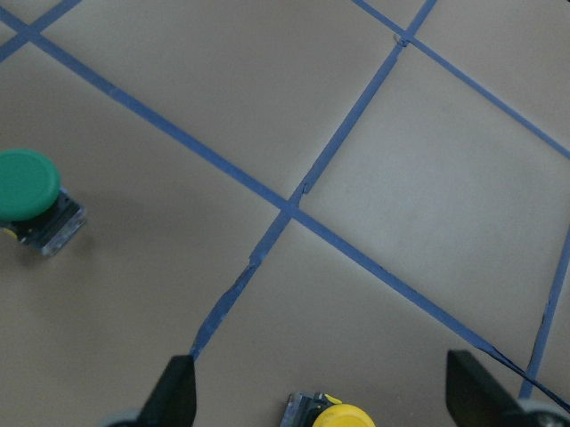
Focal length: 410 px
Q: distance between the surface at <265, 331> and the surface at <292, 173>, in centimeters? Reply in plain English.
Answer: The segment joining the surface at <265, 331> and the surface at <292, 173> has a length of 12.5 centimeters.
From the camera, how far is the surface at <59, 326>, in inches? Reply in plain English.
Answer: From the lens, the surface at <59, 326> is about 10.1 inches away.
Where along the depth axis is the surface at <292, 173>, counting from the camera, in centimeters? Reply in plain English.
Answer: The surface at <292, 173> sits 33.6 centimeters from the camera.
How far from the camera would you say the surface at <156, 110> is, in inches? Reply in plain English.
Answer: The camera is separated from the surface at <156, 110> by 12.7 inches.
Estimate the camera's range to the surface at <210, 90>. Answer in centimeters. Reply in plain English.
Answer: The z-distance from the camera to the surface at <210, 90> is 34.0 centimeters.
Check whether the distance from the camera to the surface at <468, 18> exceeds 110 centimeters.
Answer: no
